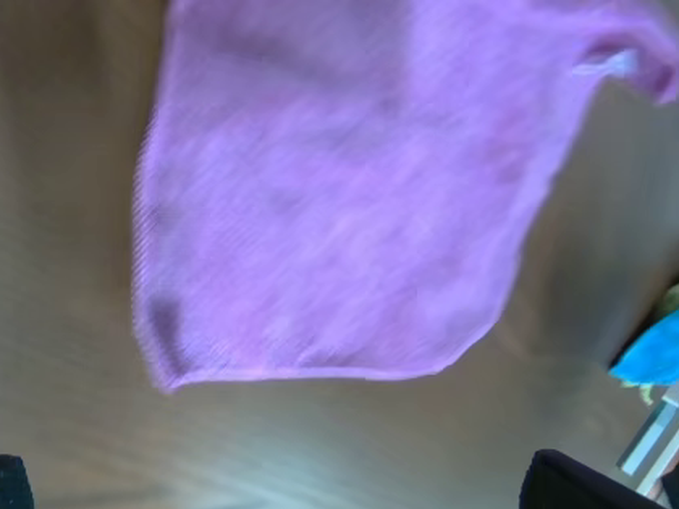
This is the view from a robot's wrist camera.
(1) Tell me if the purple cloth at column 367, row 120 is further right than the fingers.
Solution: Yes
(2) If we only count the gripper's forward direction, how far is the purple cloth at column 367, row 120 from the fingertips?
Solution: Approximately 19.6cm
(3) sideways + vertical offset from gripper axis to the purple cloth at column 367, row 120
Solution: 5.0cm to the right; 3.5cm up
